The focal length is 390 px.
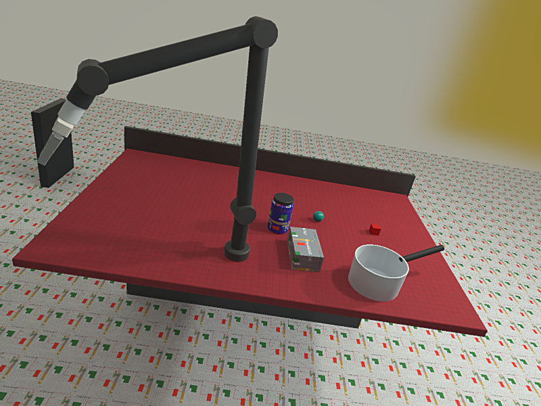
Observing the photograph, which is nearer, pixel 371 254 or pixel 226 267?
pixel 226 267

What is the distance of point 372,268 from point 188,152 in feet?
3.419

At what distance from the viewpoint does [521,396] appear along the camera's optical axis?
2.141 metres

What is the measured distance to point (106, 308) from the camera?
2199mm

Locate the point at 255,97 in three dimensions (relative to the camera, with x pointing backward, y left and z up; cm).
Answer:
(-100.5, 4.0, 27.5)

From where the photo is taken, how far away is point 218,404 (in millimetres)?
1811

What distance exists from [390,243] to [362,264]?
24.0 centimetres

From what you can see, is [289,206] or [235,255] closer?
[235,255]

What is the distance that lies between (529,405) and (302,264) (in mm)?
1786

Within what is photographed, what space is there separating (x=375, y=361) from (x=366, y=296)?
1.196 metres

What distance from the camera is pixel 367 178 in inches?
75.17

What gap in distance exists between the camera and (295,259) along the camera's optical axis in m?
1.240

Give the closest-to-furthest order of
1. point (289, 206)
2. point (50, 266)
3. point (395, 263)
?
point (50, 266)
point (395, 263)
point (289, 206)

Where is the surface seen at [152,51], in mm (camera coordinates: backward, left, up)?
(-871, 265, 341)

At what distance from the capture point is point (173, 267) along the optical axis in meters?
1.174

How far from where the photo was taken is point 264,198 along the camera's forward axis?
1.662 meters

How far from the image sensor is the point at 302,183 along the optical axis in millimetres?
1859

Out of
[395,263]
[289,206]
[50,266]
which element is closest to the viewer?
[50,266]

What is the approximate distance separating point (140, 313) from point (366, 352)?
1.312m

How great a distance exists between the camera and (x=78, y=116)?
87.2cm

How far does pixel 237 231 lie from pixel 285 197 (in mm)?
264

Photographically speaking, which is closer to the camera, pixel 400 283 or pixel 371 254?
pixel 400 283

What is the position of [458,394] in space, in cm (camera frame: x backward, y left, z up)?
(-208.0, -100.8, -103.0)
